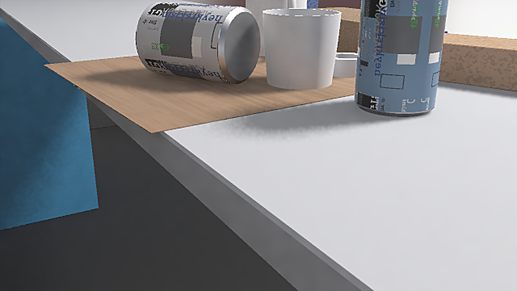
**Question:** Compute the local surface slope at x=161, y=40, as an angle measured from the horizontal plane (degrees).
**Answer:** 82

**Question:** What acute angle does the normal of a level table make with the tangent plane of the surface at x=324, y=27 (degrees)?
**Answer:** 3

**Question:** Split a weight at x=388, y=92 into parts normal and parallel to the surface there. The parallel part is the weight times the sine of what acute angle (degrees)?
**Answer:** 90

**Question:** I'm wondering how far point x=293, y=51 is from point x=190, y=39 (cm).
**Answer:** 9.8

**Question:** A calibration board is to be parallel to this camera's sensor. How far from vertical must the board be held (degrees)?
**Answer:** 20

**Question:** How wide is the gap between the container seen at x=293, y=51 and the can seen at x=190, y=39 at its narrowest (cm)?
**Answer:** 0.7

